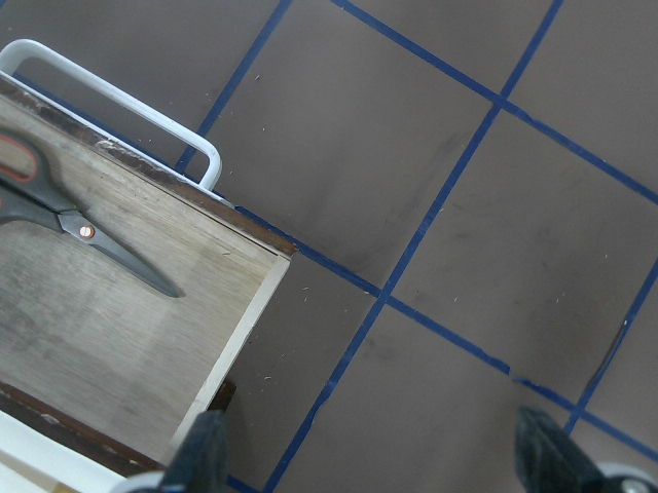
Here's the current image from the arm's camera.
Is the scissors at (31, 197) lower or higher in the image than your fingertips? The scissors at (31, 197) is higher in the image.
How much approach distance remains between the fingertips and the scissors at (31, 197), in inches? To be level with the scissors at (31, 197), the gripper must still advance 7.7 in.
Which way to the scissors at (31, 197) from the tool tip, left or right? The scissors at (31, 197) is positioned to the gripper's left.
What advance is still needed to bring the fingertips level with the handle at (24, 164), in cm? The fingertips would draw even with the handle at (24, 164) after a forward move of 19.9 cm.
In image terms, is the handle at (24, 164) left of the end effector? Yes
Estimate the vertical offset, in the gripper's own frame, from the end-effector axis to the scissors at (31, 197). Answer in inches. In the tool frame, the vertical correction needed to align with the scissors at (31, 197) is 2.9 in up.
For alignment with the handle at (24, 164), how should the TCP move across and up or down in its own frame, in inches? To center the handle at (24, 164) on the tool axis, the gripper moves 9.4 in left and 3.9 in up.
